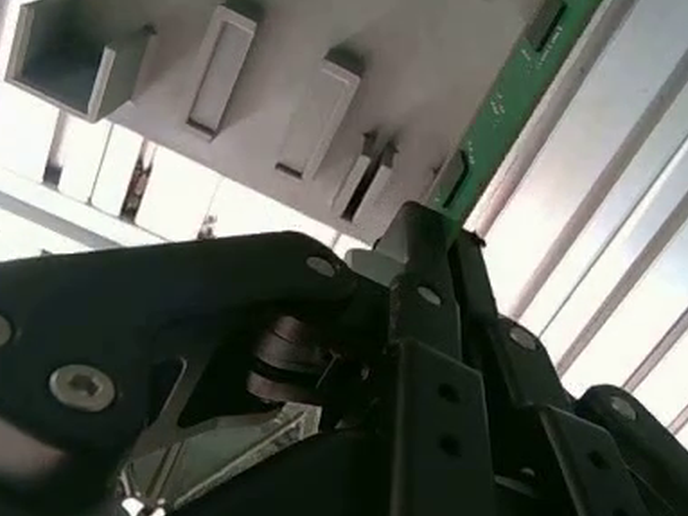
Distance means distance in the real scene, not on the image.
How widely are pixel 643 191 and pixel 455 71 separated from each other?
0.11 metres

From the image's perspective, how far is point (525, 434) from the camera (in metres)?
0.10

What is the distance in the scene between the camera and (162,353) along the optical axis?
9.3 cm

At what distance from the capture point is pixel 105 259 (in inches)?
3.76

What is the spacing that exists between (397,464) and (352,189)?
0.801 feet

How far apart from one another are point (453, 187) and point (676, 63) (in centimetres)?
18.9

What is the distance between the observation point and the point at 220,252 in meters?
0.11

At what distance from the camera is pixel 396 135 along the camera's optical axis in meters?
0.32

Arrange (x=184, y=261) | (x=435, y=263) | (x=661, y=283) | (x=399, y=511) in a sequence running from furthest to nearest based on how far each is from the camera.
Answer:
(x=661, y=283)
(x=435, y=263)
(x=184, y=261)
(x=399, y=511)

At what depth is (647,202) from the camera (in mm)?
329

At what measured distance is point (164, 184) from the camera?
0.35 metres

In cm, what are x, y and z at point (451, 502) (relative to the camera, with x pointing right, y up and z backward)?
(1.2, -2.6, -7.5)

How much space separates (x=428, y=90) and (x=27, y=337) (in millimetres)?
254

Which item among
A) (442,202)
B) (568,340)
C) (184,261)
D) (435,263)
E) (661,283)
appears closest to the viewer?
(184,261)

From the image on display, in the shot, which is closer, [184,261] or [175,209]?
[184,261]

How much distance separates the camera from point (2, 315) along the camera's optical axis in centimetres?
8.0

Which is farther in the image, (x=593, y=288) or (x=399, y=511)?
(x=593, y=288)

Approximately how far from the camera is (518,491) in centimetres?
9.3

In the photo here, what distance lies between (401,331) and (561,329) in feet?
0.92

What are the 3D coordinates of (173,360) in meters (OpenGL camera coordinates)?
(-0.023, -0.014, -0.098)

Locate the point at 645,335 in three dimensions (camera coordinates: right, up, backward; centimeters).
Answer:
(15.8, -4.1, -36.3)

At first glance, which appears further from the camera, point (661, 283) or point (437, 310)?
point (661, 283)

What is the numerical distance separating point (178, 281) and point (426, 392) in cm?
3.7
